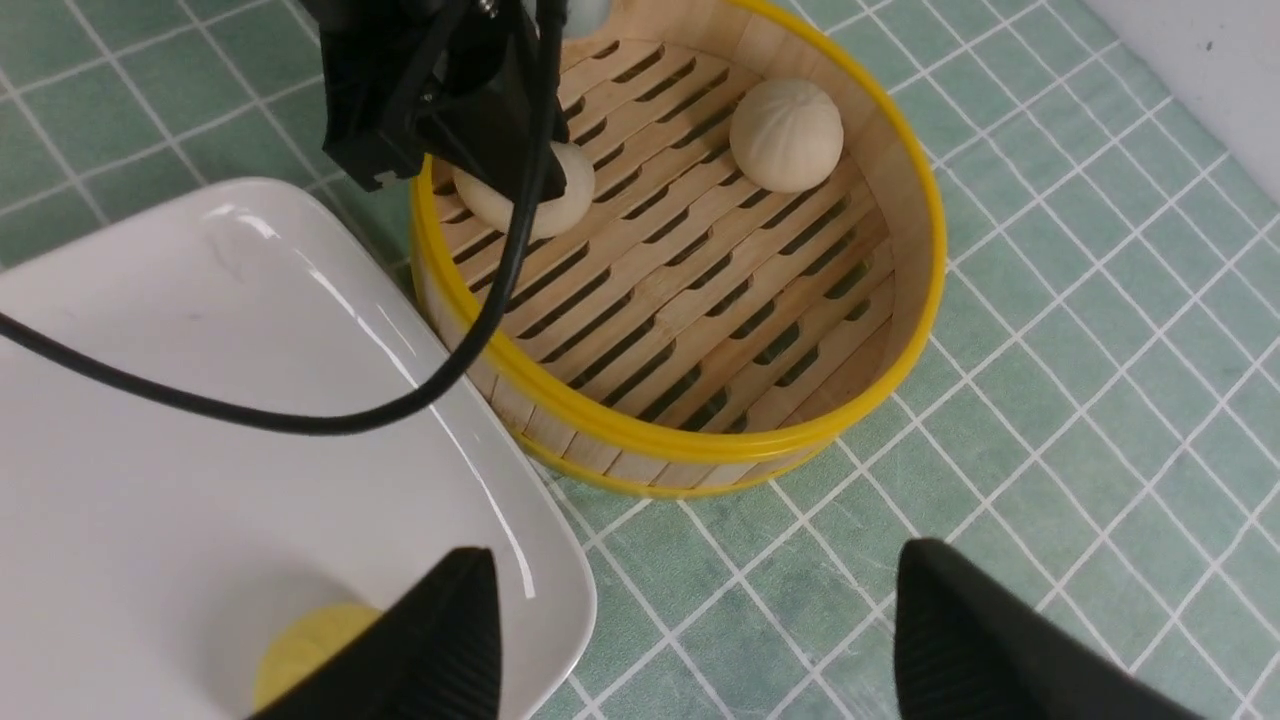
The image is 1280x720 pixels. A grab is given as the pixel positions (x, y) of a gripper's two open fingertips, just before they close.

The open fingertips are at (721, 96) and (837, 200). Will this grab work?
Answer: Yes

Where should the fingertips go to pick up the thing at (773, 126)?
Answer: [[710, 107], [845, 190]]

